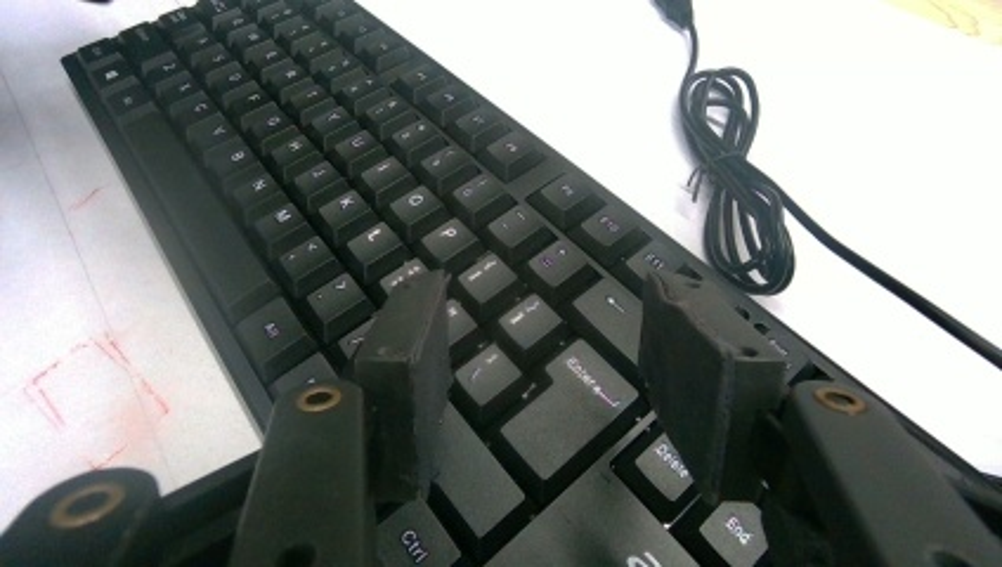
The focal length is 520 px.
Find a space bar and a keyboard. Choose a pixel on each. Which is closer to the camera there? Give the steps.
Space bar: pixel (242, 287), depth ≈ 15.5 cm
Keyboard: pixel (332, 173), depth ≈ 17.9 cm
Compare the depths: 15.5 < 17.9
Closer: space bar
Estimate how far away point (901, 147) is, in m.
0.212
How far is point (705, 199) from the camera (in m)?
0.197
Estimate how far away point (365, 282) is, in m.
0.155
